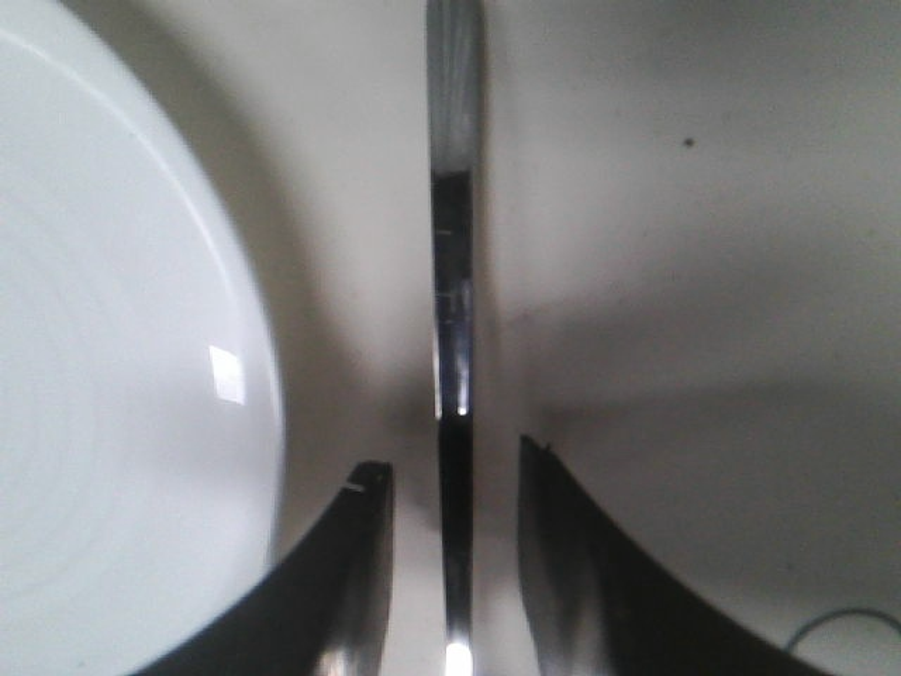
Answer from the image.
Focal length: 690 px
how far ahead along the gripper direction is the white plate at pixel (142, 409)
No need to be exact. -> 3 cm
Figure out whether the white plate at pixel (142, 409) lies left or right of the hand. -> left
